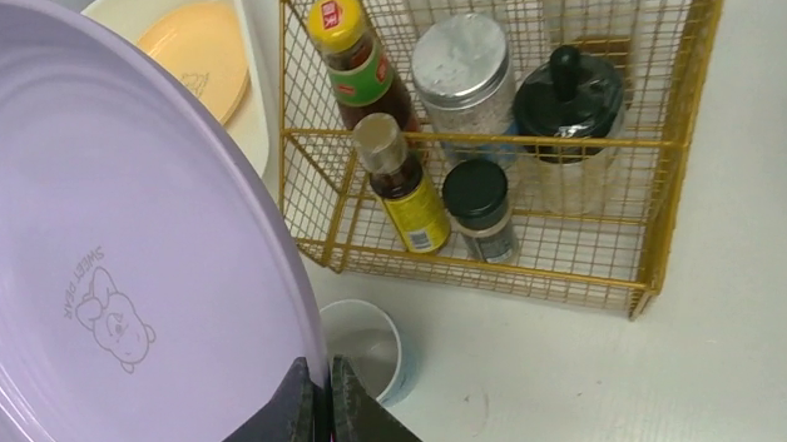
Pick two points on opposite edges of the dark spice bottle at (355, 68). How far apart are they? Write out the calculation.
Real span ≈ 3.9 cm
Endpoints: (329, 79), (386, 57)
Apparent span = √((386 − 329)² + (79 − 57)²) = 61 px
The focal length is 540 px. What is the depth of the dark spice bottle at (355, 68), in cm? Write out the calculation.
Depth = focal length × real span / apparent span = 540 × 3.9 / 61 = 34.5 cm
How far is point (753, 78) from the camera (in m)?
0.417
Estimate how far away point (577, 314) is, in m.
0.430
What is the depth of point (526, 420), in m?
0.427
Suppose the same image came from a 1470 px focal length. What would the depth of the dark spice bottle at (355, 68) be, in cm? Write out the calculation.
Depth = focal length × real span / apparent span = 1470 × 3.9 / 61 = 94.0 cm
